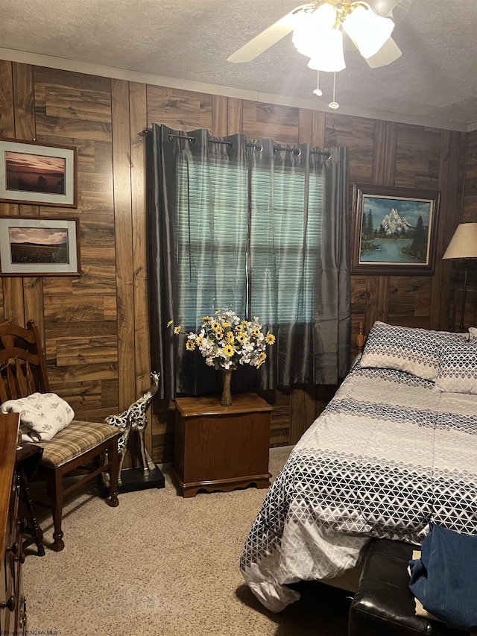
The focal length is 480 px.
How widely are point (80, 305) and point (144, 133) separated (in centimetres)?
119

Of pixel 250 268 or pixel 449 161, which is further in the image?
pixel 449 161

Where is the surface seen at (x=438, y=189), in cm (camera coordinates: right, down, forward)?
(169, -109, 403)

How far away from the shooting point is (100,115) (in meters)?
2.99

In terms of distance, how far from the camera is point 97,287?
3.11 meters

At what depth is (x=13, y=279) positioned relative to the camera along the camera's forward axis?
9.50ft

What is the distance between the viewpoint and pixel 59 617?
200 cm

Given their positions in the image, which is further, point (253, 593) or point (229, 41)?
point (229, 41)

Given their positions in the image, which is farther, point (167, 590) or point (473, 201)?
point (473, 201)

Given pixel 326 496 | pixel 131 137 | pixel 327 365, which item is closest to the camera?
pixel 326 496

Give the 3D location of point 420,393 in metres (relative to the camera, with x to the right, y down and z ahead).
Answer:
(1.15, 0.47, 3.01)

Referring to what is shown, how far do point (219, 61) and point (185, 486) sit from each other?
259 centimetres

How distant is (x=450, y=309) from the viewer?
4.21m

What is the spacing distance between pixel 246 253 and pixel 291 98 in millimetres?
1165

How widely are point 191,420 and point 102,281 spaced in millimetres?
1070

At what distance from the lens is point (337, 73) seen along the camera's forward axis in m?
2.93

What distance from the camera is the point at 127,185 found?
10.2ft

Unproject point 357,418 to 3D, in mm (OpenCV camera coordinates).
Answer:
(616, 521, 2469)

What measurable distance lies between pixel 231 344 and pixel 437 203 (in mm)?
2267

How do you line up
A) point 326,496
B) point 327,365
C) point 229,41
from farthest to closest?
point 327,365 → point 229,41 → point 326,496

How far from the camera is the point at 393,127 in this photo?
3787 millimetres

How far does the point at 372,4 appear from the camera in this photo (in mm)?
1582

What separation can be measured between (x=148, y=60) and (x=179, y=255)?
46.3 inches
